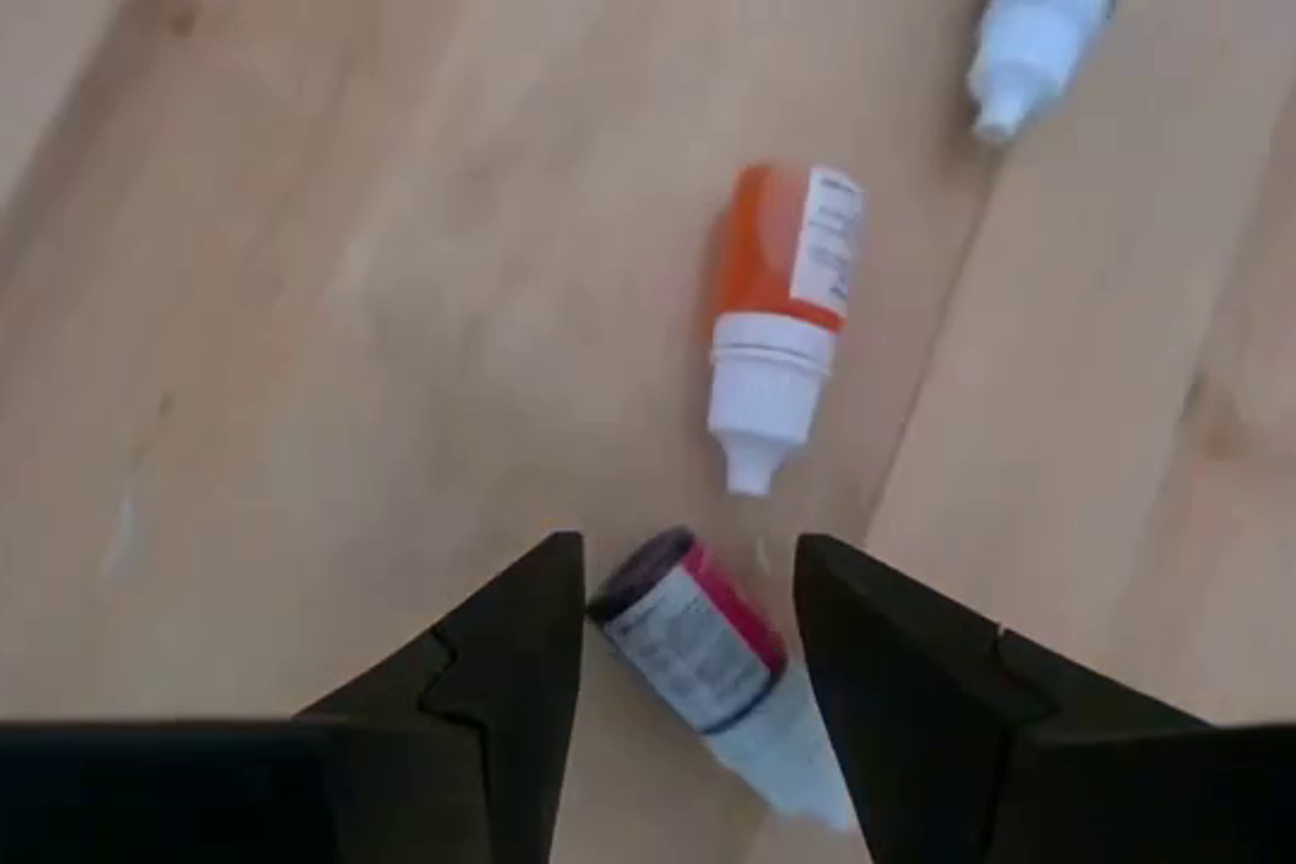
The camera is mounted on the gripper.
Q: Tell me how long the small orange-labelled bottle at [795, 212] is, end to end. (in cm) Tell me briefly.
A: 4.8 cm.
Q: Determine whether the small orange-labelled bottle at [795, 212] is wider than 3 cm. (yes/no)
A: no
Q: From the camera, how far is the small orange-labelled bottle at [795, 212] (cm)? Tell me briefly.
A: Roughly 11.0 cm.
